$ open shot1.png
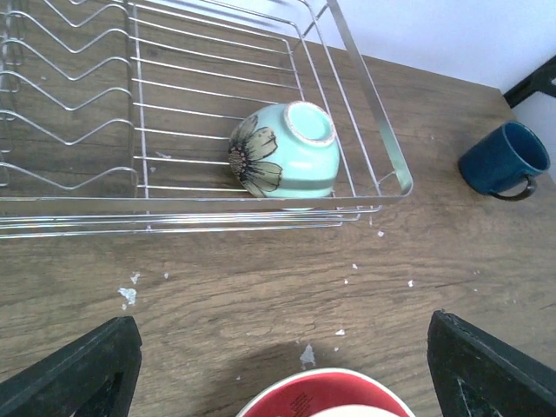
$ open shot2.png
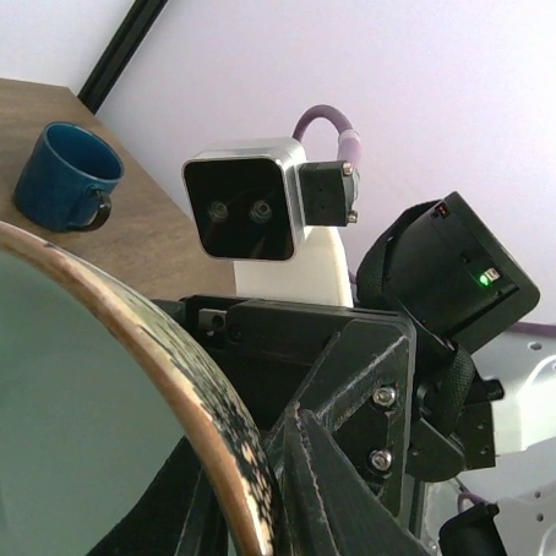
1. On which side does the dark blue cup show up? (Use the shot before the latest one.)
Right
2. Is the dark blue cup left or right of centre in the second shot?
Left
